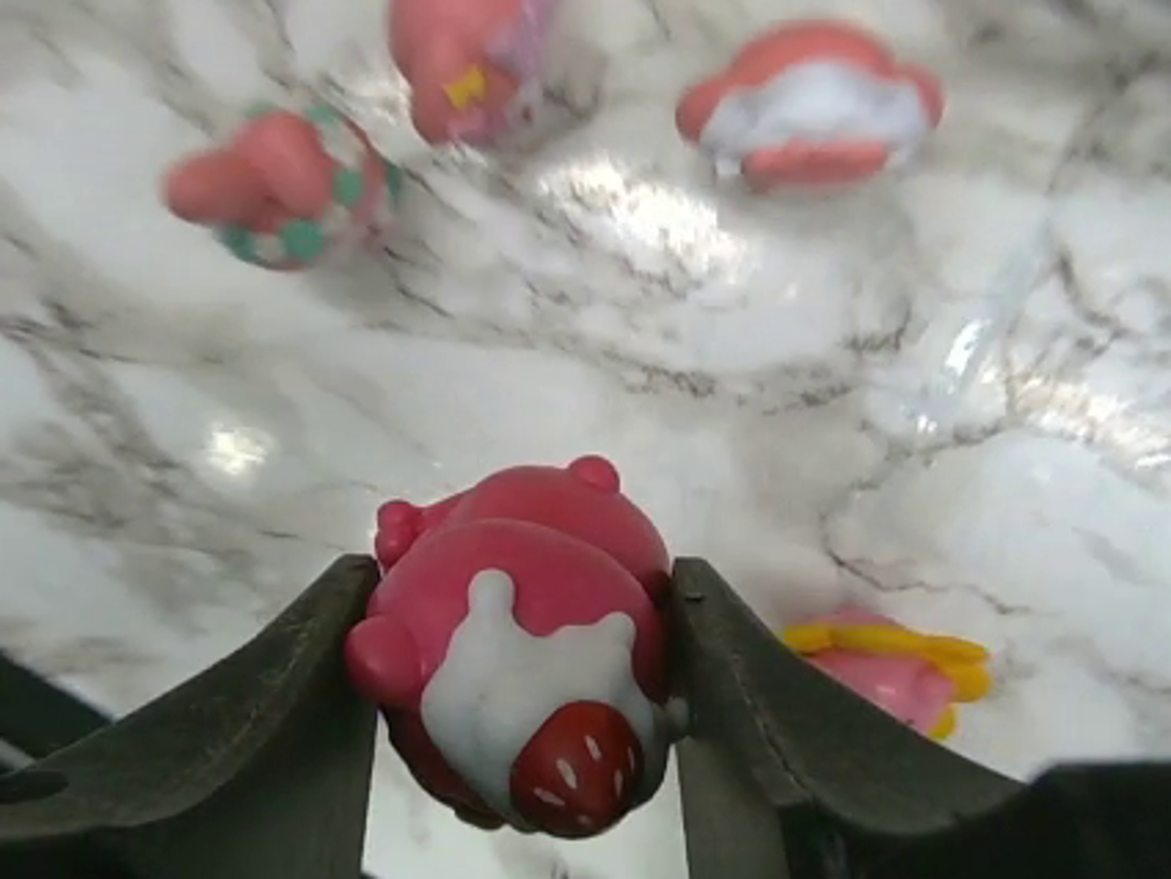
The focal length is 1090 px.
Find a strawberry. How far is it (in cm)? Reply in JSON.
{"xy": [579, 770], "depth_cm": 10.6}
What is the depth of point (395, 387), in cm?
30.8
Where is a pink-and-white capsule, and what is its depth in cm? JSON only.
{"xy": [808, 92], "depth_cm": 23.0}
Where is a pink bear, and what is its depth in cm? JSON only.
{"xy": [478, 20], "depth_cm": 24.4}
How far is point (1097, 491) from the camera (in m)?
0.28
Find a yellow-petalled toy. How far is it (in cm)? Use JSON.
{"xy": [891, 668], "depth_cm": 23.9}
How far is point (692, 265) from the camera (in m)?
0.29
